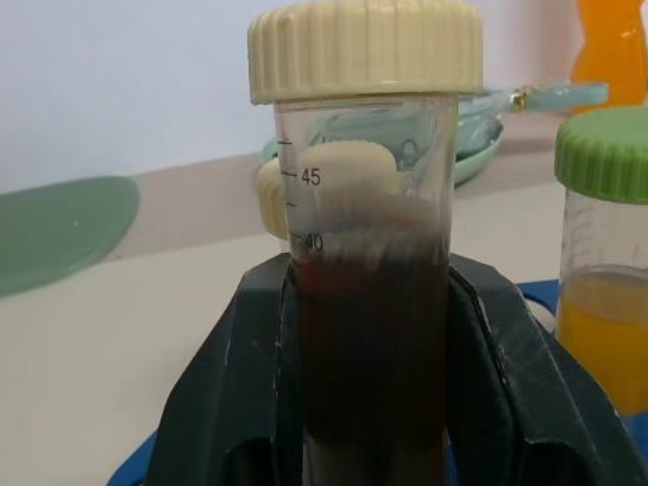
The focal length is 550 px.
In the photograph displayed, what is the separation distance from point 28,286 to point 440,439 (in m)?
0.338

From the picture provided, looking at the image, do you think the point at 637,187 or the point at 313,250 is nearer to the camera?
the point at 313,250

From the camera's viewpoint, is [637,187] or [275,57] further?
[637,187]

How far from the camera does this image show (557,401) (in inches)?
2.45

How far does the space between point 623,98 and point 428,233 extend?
47.2 centimetres

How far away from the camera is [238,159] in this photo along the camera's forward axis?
0.522 metres

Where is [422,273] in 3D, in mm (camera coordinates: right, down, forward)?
(14, 4, 78)

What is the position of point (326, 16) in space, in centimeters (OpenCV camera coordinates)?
(0.0, -2.8, 6.7)

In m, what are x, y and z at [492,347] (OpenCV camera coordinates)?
(0.020, 0.013, 0.068)

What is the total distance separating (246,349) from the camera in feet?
0.225

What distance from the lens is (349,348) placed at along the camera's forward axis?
8.0 cm

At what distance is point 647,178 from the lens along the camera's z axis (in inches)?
4.50

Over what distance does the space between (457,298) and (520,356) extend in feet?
0.047

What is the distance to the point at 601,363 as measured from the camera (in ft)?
0.473

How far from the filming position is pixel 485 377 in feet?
0.221

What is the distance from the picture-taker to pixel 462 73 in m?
0.073

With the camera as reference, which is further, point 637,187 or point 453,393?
point 637,187

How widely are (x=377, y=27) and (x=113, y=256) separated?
34.7 centimetres

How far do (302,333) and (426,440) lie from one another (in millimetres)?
25

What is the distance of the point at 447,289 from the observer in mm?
83

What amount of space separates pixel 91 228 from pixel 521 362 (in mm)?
414
